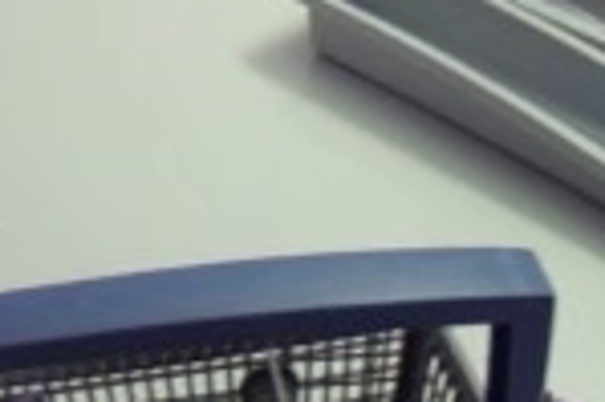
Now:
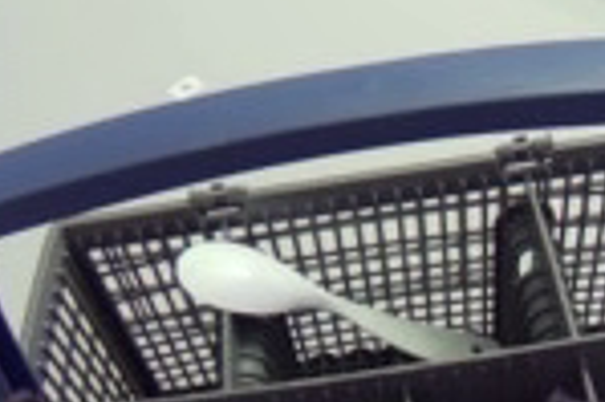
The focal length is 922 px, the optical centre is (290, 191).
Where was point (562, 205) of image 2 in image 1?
[305, 367]
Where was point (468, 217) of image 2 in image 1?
[215, 380]
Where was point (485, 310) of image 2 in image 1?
out of view
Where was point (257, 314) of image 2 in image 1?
out of view
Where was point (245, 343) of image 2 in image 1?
out of view
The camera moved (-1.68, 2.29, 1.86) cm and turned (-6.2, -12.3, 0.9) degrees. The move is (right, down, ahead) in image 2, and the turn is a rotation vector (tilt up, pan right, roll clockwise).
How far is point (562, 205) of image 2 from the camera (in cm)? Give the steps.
In image 1: (305, 367)
Lens distortion: too large to triangulate
Estimated depth ≈ 29.9 cm
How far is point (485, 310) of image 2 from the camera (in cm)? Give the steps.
In image 1: out of view, so can't triangulate
Estimated depth ≈ 33.5 cm
